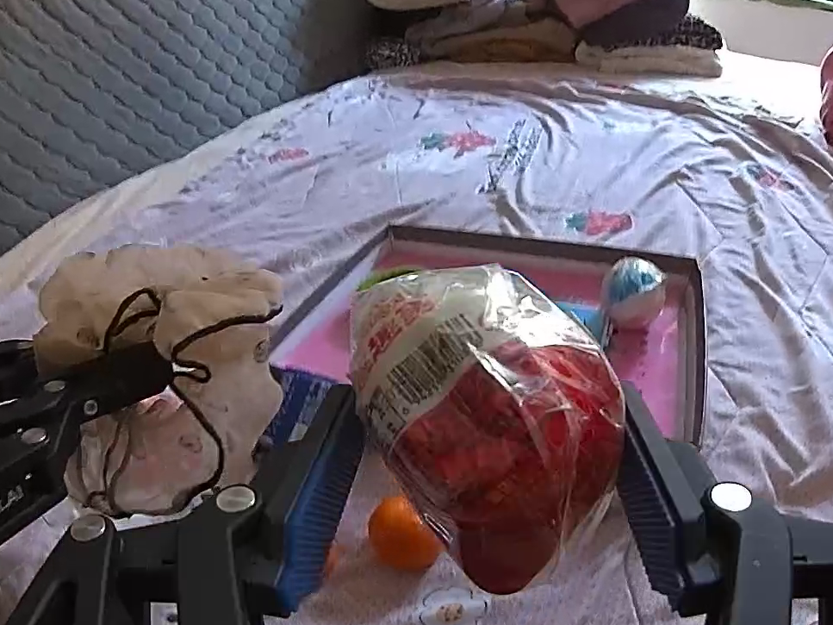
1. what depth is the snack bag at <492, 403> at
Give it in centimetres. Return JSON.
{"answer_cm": 9.3}
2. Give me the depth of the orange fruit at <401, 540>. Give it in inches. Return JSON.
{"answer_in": 9.3}
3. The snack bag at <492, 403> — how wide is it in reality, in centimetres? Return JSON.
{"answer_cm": 4.8}
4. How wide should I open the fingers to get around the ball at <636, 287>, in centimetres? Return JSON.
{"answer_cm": 4.8}
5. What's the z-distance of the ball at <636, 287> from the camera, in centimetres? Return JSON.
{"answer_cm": 37.0}
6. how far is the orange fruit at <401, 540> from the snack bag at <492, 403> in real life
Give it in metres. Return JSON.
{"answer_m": 0.188}
